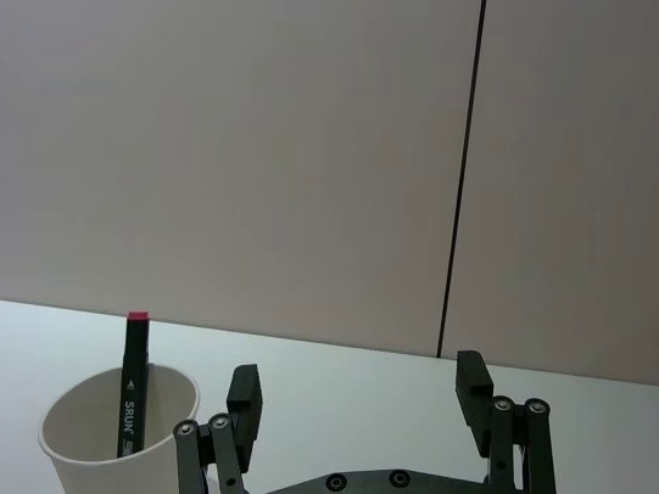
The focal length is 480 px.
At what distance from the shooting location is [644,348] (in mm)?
502

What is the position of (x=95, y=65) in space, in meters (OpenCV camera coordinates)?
(-0.244, -0.191, 0.501)

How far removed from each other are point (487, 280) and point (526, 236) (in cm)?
6.3

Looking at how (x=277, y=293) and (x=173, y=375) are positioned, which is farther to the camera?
(x=277, y=293)

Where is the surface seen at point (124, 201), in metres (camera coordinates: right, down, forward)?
(-0.236, -0.053, 0.559)

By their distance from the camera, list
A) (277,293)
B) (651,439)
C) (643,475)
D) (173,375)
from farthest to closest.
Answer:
(277,293) > (651,439) > (643,475) > (173,375)

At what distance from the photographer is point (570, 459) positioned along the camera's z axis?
0.427 m

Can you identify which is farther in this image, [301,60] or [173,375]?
[301,60]

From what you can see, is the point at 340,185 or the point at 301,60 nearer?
the point at 301,60

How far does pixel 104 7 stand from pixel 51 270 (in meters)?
0.330

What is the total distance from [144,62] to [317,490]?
49.2cm

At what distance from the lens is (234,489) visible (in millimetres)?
129

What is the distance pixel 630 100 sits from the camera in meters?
0.412

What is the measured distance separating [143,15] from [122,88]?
0.258 feet

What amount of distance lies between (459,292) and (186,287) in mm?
322

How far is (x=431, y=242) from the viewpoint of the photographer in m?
0.505

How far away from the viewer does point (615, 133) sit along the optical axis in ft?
1.395

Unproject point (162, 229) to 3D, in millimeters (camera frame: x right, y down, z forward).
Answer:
(-194, -21, 564)

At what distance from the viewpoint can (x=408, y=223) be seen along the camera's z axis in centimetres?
50.1

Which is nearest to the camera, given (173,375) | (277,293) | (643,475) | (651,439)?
(173,375)

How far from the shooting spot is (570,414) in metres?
0.477

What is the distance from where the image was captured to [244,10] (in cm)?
45.1

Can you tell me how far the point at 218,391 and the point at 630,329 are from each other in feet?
1.433
